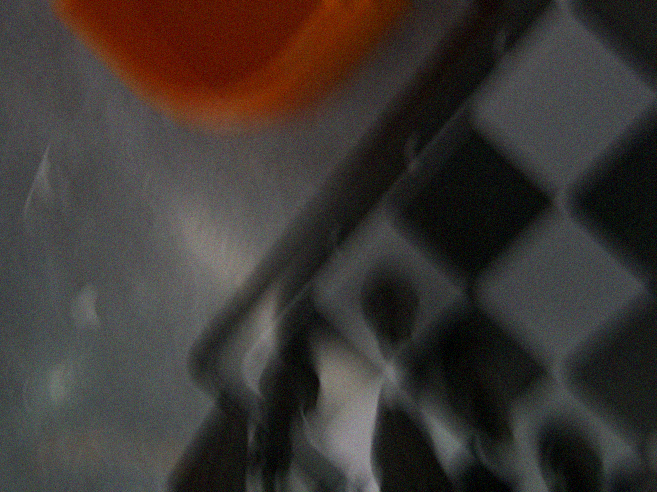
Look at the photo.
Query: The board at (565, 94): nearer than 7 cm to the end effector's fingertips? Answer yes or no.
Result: no
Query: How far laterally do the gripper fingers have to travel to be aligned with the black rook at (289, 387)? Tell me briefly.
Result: Roughly 0.5 cm to the left.
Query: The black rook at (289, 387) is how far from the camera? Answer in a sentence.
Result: It's 10.9 cm away.
